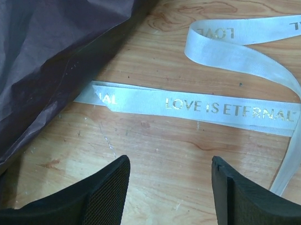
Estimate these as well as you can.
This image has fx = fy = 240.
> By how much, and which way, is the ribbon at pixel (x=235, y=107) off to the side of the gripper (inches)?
Right: 2.2 inches.
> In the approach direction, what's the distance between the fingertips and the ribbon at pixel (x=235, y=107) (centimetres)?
7.3 centimetres.
